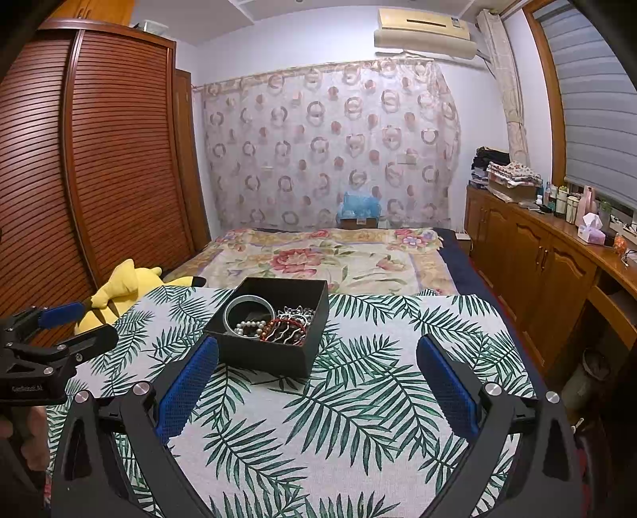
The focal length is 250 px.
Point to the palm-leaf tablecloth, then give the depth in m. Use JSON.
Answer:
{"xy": [358, 399], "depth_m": 0.231}

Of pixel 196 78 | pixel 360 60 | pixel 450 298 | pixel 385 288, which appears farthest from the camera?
pixel 196 78

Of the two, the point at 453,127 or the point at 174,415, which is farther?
the point at 453,127

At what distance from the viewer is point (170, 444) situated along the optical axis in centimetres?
17.5

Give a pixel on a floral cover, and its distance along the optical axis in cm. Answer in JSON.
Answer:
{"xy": [326, 259], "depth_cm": 120.0}

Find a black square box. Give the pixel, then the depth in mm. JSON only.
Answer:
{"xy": [262, 353], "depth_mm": 252}

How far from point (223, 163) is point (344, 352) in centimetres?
229.9

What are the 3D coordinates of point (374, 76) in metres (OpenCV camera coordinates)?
(0.470, -1.599, 1.538)

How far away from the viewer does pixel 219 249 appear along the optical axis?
4.350ft

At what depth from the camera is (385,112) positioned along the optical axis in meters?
1.678

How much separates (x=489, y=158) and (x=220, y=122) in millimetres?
2378

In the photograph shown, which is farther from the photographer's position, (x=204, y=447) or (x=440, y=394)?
(x=204, y=447)

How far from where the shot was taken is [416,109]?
159.7cm

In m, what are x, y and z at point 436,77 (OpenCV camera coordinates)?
(1.005, -1.606, 1.410)

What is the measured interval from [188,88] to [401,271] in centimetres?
249.7

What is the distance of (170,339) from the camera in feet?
1.078

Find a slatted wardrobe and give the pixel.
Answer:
(99, 159)

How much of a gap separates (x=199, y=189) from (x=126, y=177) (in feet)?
4.643

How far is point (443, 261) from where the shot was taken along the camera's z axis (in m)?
1.076

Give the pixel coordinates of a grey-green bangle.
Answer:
(249,302)

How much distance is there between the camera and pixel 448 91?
4.742 ft

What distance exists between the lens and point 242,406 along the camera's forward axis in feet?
0.753

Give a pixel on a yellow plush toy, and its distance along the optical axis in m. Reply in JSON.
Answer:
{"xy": [123, 289], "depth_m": 0.601}
